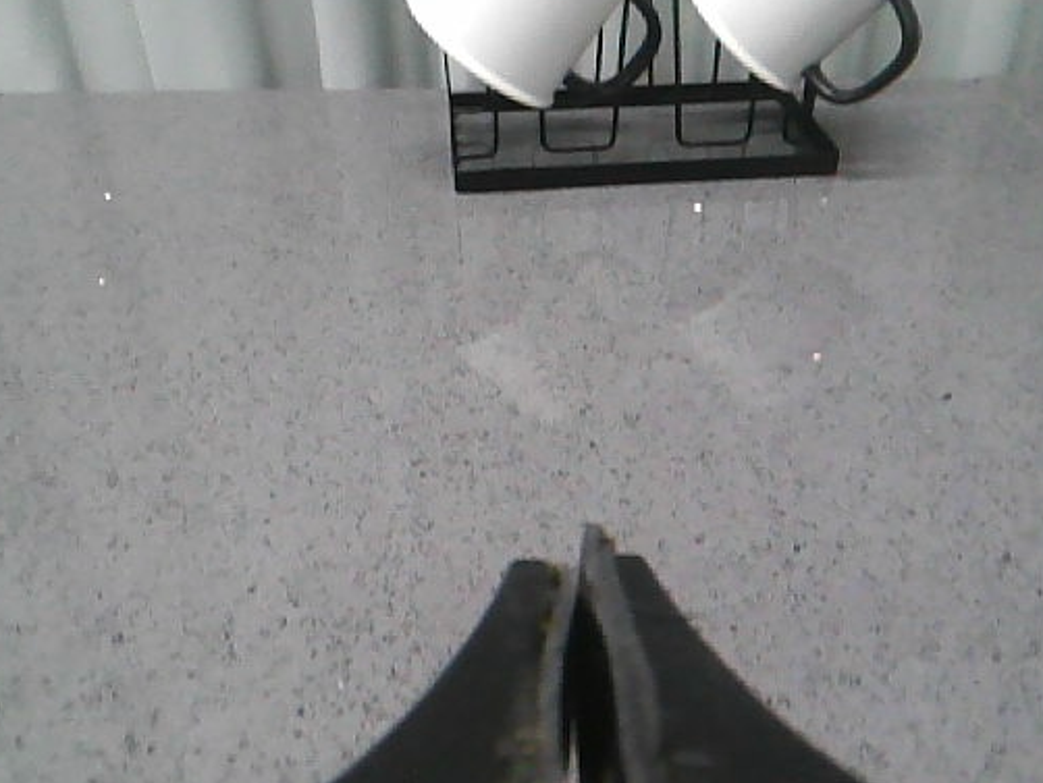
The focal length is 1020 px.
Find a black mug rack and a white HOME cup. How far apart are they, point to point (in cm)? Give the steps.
Black mug rack: pixel (678, 125), depth ≈ 65.1 cm
White HOME cup: pixel (780, 1), depth ≈ 51.7 cm
Difference in the image plane ≈ 4.6 cm
Depth difference = 65.1 - 51.7 = 13.4 cm
Total distance = √(difference in the image plane² + depth difference²) = √(4.6² + 13.4²) = 14.2 cm
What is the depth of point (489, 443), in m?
0.394
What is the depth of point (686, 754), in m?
0.075
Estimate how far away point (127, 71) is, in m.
0.725
